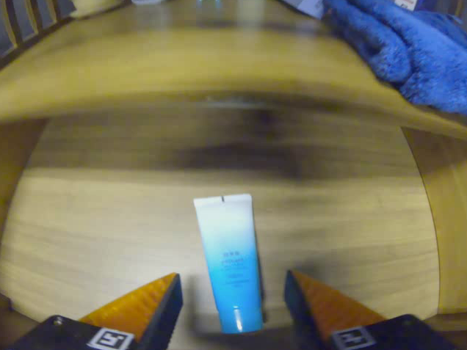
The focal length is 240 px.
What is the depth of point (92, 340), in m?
0.059
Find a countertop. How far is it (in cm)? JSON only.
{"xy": [143, 60], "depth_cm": 13.1}
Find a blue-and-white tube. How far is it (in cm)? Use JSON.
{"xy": [227, 260], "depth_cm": 16.1}
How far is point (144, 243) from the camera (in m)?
0.188
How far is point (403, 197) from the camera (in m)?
0.216
